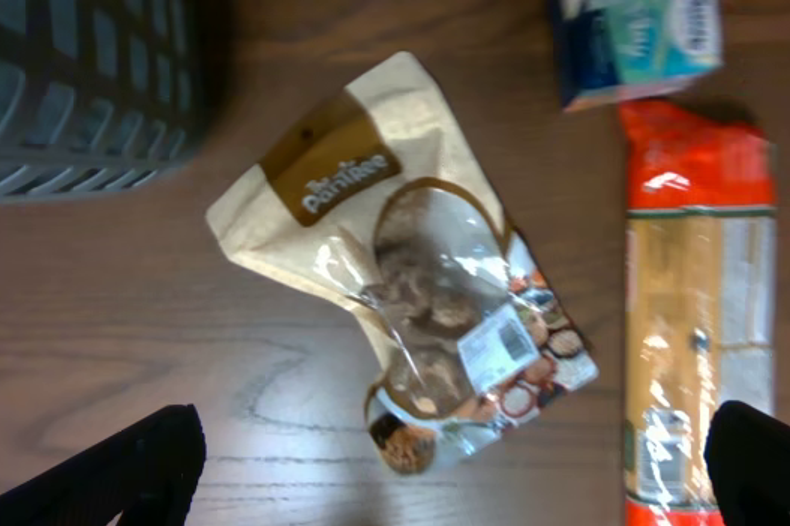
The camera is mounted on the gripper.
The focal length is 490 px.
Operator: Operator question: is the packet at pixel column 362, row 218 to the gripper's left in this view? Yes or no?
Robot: Yes.
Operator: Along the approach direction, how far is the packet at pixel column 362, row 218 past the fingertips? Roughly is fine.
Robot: For the fingertips to be even with the packet at pixel column 362, row 218, the arm must advance 18 centimetres.
